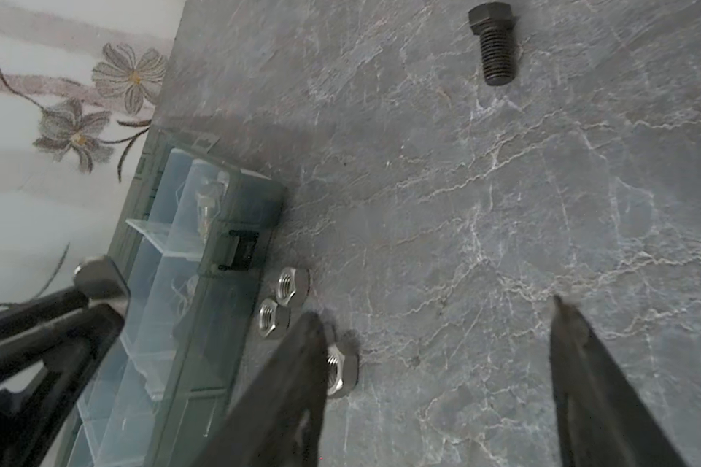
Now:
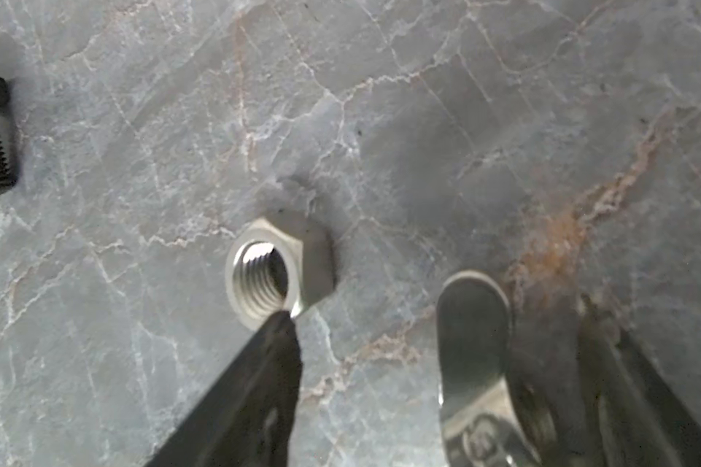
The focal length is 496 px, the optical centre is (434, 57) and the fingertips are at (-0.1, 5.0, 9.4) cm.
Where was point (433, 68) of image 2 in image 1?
out of view
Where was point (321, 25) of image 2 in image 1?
out of view
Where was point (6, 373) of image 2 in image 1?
[485, 201]
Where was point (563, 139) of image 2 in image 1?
out of view
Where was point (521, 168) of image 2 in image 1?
out of view
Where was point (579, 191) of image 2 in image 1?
out of view
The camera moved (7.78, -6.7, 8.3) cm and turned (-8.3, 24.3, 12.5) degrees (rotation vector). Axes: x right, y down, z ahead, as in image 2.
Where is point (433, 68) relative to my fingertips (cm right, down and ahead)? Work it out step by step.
Same point in image 1: out of view, so can't triangulate
Depth ≈ 11.7 cm
Right of the camera = (x - centre x) × depth / focal length = (433 - 434) × 11.7 / 496 = 0.0 cm
Down from the camera = (y - centre y) × depth / focal length = (68 - 57) × 11.7 / 496 = 0.3 cm
From the fingertips = (right, down, depth) - fingertips = (0.0, 0.3, 11.7) - (-0.1, 5.0, 9.4) = (0.1, -4.7, 2.3) cm
If I closed now, would that point be between the fingertips? no
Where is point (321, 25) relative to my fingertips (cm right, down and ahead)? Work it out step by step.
Same point in image 1: out of view, so can't triangulate
Depth ≈ 13.0 cm
Right of the camera = (x - centre x) × depth / focal length = (321 - 434) × 13.0 / 496 = -3.0 cm
Down from the camera = (y - centre y) × depth / focal length = (25 - 57) × 13.0 / 496 = -0.8 cm
From the fingertips = (right, down, depth) - fingertips = (-3.0, -0.8, 13.0) - (-0.1, 5.0, 9.4) = (-2.9, -5.8, 3.6) cm
If I closed now, would that point be between the fingertips? no
